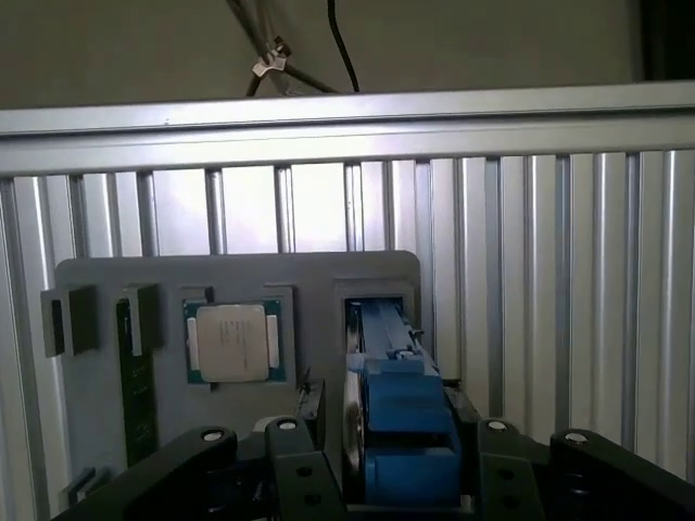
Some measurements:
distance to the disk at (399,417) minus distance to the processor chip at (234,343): -5.1 inches
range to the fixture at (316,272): 9.3 inches
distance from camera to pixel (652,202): 9.5 inches
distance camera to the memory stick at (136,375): 8.9 inches
